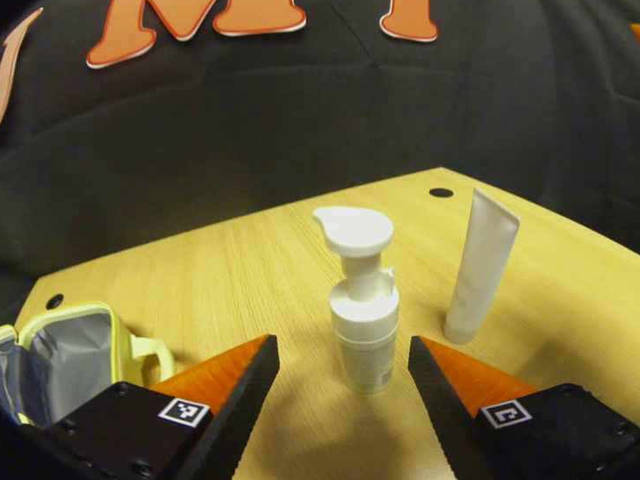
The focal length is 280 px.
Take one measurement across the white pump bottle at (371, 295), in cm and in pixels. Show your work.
Physical size ≈ 4.1 cm
Opposite edges: (329, 303), (396, 291)
Apparent size = √((396 − 329)² + (303 − 291)²) = 68 px
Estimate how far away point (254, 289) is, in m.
0.373
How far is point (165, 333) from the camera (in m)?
0.294
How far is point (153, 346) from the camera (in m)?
0.213
